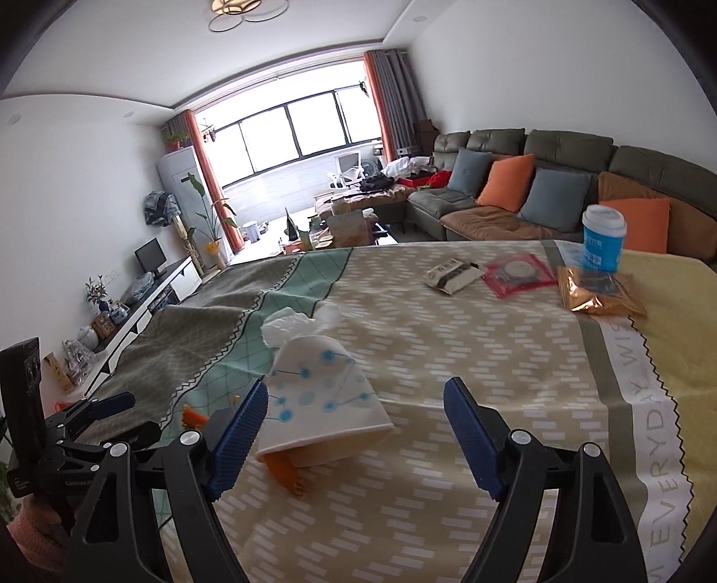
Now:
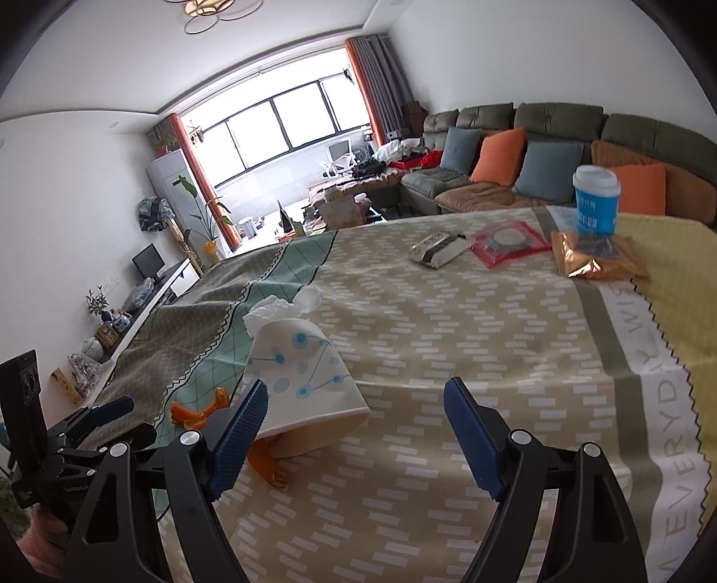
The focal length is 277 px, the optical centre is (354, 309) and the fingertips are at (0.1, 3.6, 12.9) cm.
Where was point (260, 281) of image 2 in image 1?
[273, 291]
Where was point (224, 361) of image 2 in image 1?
[238, 368]
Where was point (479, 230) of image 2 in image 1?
[491, 260]
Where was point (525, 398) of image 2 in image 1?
[529, 420]
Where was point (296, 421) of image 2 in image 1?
[323, 435]
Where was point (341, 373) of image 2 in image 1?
[367, 391]
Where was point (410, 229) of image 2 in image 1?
[424, 253]
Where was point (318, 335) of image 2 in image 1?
[344, 354]
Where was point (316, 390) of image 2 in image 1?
[342, 406]
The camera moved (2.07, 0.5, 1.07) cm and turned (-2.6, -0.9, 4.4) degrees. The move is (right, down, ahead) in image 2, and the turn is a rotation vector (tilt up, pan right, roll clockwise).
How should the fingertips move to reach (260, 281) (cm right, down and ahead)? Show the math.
Match in image 1: (273, 291)
Lens distortion: too large to triangulate
Depth by eye ~ 34.7 cm
Right of the camera ~ -12.4 cm
Down from the camera ~ -3.6 cm
Offset = (right, down, depth) - fingertips = (-12.4, -3.6, 34.7) - (0.1, 3.6, 12.9) = (-12.5, -7.2, 21.8) cm
If I closed now, would that point be between the fingertips? no
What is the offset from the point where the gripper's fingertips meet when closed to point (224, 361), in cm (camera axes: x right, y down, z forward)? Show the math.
Match in image 1: (238, 368)
Lens distortion: too large to triangulate
Depth by eye ~ 24.8 cm
Right of the camera ~ -12.8 cm
Down from the camera ~ 5.1 cm
Offset = (right, down, depth) - fingertips = (-12.8, 5.1, 24.8) - (0.1, 3.6, 12.9) = (-12.9, 1.5, 11.9) cm
If I closed now, would that point be between the fingertips? no
